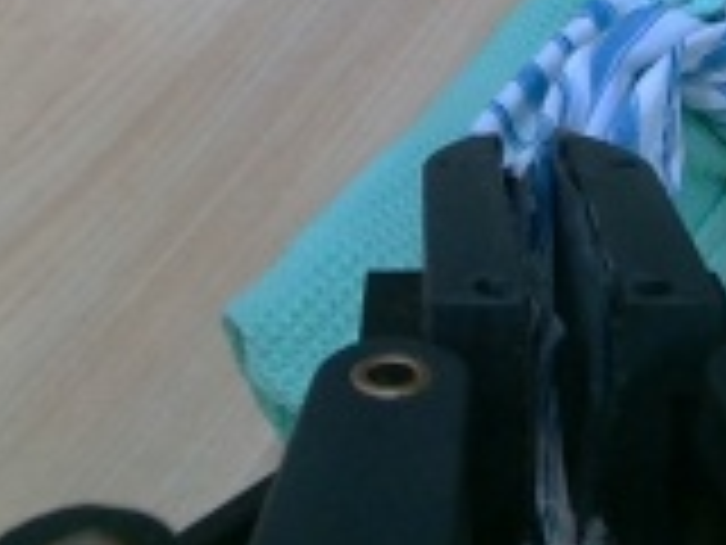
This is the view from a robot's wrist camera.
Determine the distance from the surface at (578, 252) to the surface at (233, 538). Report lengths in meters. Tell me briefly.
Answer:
I'd say 0.038 meters.
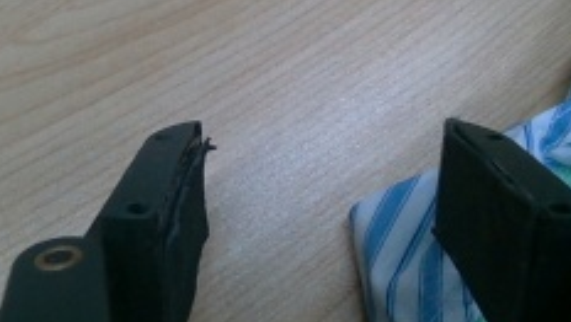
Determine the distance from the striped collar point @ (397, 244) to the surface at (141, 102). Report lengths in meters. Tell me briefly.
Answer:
I'd say 0.070 meters.
